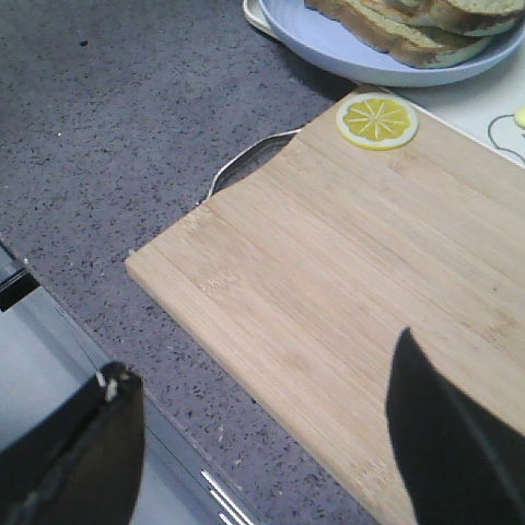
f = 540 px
Q1. If this image were projected onto a see-through screen, is the wooden cutting board seen at x=345, y=245 on the left or right for viewers on the projector's side?
A1. right

Q2. If this photo were printed on thin paper and viewed from the printed side, on which side would the wooden cutting board seen at x=345, y=245 be: right or left?
A2. right

